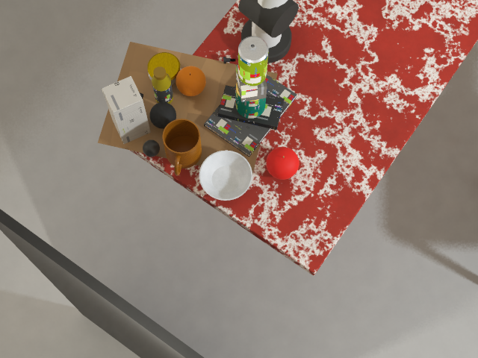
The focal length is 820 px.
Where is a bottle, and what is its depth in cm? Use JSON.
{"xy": [162, 86], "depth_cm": 199.7}
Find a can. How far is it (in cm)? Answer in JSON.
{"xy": [252, 61], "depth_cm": 177.3}
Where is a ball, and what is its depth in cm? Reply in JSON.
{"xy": [151, 148], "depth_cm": 201.1}
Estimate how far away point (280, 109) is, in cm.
205.5
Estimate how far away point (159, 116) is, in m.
2.017
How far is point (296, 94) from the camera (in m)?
2.091
